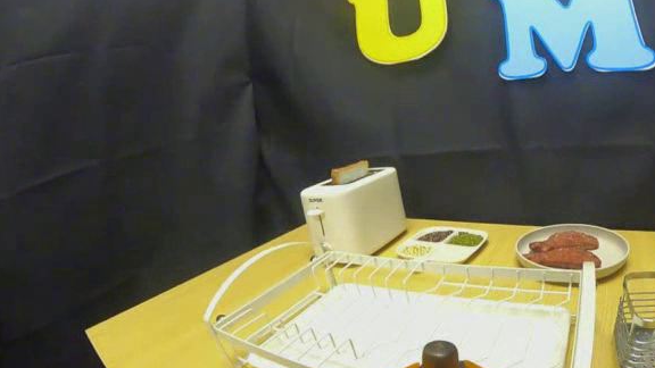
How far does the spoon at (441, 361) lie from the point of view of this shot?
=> roughly 0.106 m
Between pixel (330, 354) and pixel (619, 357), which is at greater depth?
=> pixel (330, 354)
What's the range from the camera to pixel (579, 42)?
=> roughly 0.614 m
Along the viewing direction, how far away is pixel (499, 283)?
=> roughly 0.482 m
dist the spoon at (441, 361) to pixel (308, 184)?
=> roughly 1.069 m
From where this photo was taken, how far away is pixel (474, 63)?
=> roughly 0.785 m
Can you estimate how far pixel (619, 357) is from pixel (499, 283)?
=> roughly 0.245 m
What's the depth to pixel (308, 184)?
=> roughly 1.169 m
